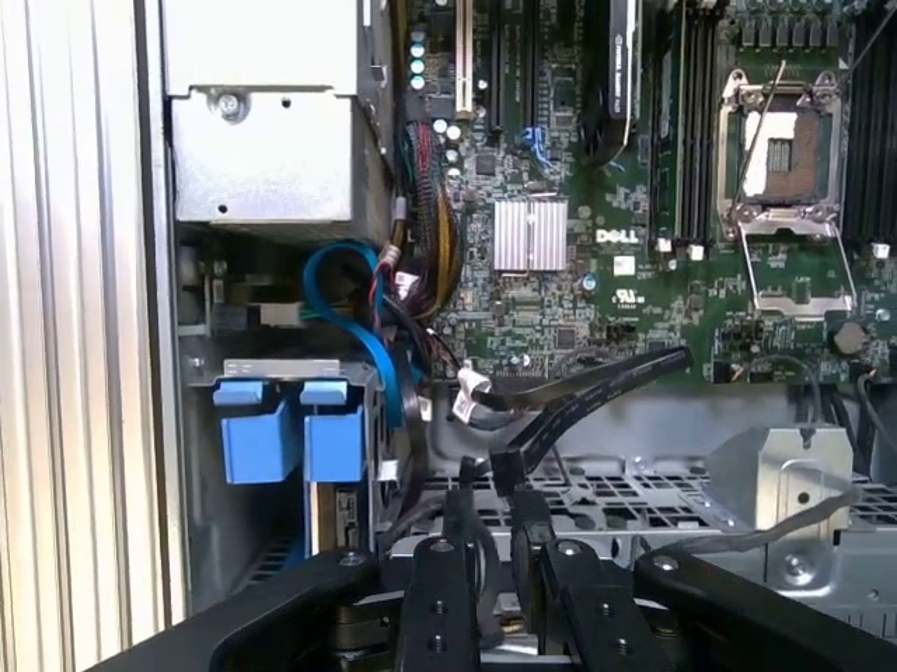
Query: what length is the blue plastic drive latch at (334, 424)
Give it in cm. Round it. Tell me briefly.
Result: 4 centimetres, roughly.
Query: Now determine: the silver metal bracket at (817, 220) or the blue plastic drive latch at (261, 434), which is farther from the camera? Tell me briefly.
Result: The silver metal bracket, I'd say.
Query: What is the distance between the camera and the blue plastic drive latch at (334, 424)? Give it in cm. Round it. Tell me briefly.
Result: 21 centimetres or so.
